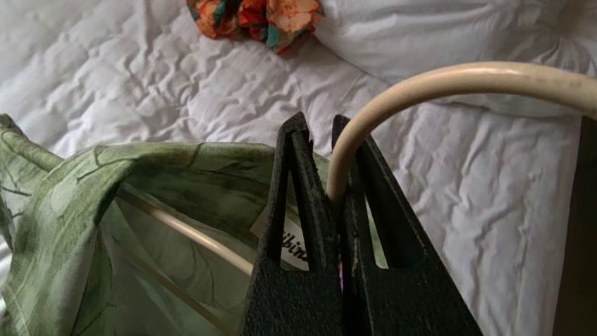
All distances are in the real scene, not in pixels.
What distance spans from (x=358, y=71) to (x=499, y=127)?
0.305 metres

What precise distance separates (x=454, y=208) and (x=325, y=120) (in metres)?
0.274

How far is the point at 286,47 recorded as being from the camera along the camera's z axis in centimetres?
88.0

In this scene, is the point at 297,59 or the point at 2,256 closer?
the point at 2,256

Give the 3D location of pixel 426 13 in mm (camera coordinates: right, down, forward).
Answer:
(228, -277, 811)

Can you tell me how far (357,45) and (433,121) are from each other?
20.9 cm

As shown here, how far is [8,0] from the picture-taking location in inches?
30.58

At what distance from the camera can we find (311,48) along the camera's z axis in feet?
2.995

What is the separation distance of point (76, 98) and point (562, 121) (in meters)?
0.961

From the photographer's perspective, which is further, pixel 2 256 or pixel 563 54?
pixel 563 54

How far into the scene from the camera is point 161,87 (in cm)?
77.8

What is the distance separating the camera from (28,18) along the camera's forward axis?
0.771 metres

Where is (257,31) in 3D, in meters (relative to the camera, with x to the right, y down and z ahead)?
(-0.078, -0.260, 0.854)

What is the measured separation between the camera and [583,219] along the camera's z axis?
173.2cm

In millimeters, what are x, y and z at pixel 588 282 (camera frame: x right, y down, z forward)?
(997, 394, 1594)

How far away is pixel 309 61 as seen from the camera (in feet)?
2.935

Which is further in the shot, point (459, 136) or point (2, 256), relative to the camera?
point (459, 136)

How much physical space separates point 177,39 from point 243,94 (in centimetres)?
16.9

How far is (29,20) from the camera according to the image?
77.0 cm

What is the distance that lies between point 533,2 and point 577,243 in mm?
1171

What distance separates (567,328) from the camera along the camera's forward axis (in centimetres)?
148.9
